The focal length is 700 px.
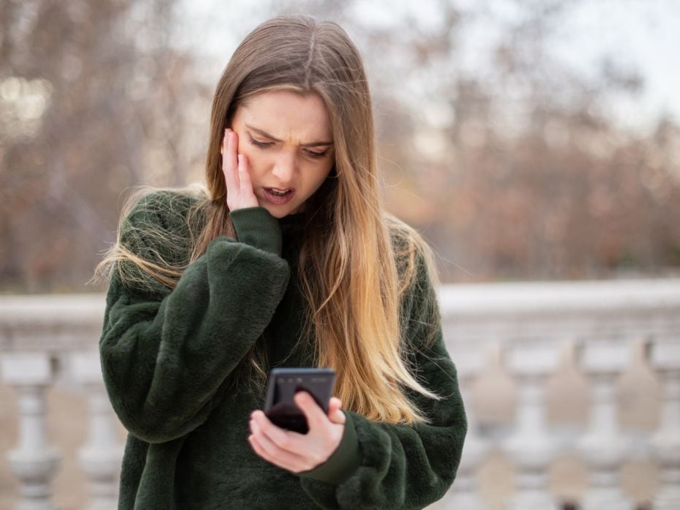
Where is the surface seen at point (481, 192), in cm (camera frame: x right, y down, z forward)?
(324, -144, 1610)

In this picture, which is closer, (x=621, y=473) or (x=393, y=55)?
(x=621, y=473)

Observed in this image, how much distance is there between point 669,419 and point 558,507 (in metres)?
0.58

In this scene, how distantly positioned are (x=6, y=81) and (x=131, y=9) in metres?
1.84

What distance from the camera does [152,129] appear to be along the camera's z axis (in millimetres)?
9600

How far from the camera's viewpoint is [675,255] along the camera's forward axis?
29729 mm

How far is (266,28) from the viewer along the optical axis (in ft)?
5.42

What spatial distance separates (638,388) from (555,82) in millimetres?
10828

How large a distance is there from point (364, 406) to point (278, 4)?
312 inches

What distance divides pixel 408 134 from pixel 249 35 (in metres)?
13.5

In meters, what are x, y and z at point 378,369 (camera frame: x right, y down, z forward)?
(0.09, 0.27, 1.69)

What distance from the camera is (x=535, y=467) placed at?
2.81 m

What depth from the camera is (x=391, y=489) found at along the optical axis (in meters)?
1.51

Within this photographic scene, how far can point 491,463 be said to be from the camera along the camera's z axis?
4.35 meters

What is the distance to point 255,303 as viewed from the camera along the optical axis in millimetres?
1464

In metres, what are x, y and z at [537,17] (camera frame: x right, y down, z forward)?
(3.50, -4.21, 12.43)

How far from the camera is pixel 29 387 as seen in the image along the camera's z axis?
8.65ft

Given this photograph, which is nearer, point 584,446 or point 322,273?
point 322,273

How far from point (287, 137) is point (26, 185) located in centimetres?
834

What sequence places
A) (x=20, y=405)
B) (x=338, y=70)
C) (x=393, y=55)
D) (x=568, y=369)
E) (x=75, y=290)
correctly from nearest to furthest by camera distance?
1. (x=338, y=70)
2. (x=20, y=405)
3. (x=568, y=369)
4. (x=393, y=55)
5. (x=75, y=290)

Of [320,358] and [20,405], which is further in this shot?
[20,405]

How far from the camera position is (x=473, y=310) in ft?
8.93

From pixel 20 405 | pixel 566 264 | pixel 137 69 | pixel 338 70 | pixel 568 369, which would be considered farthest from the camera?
pixel 566 264
